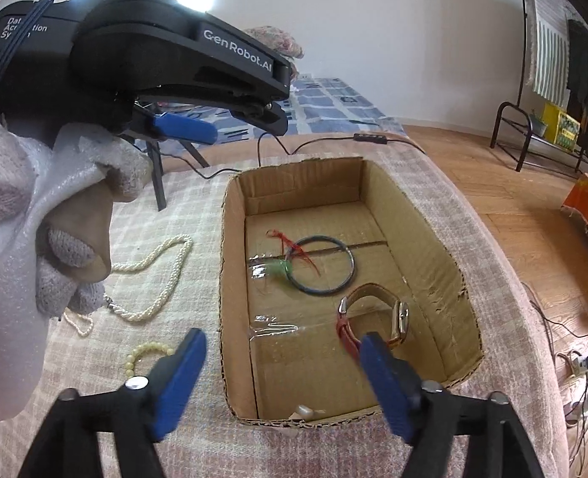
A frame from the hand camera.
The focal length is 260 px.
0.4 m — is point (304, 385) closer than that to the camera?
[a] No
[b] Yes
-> b
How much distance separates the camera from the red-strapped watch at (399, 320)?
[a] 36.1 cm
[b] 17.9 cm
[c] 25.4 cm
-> b
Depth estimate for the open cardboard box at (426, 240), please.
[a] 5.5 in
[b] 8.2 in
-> b
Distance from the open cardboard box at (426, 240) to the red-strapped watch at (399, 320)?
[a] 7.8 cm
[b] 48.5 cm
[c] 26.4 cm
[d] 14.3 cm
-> a
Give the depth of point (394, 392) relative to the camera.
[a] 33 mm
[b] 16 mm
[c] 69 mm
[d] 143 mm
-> c
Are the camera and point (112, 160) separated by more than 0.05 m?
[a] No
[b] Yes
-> b
